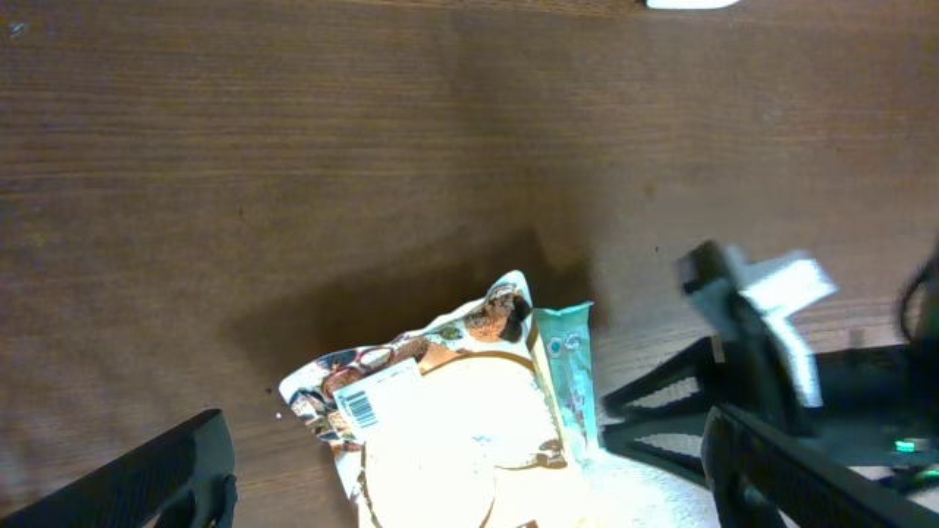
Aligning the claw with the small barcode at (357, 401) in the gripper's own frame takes 0.06 m to the left and 0.11 m down.
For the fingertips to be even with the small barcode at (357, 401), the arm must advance 0.13 m.
